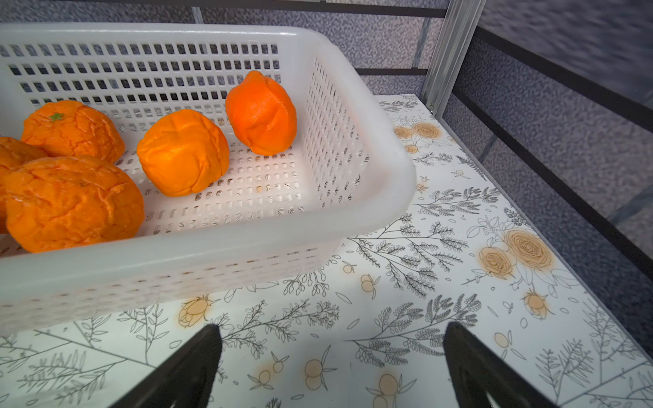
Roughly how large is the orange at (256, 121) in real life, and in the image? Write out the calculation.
True size ≈ 6.5 cm
Edge pixels: (238, 139), (286, 93)
Size in pixels = √((286 - 238)² + (139 - 93)²) = 66 px
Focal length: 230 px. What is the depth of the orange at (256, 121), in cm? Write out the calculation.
Depth = focal length · true size / size in pixels = 230 · 6.5 / 66 = 22.7 cm
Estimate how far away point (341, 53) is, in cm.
21.8
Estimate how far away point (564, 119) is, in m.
0.25
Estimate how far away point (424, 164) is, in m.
0.28
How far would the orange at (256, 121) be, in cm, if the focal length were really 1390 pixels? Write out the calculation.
Depth = focal length · true size / size in pixels = 1390 · 6.5 / 66 = 136.9 cm
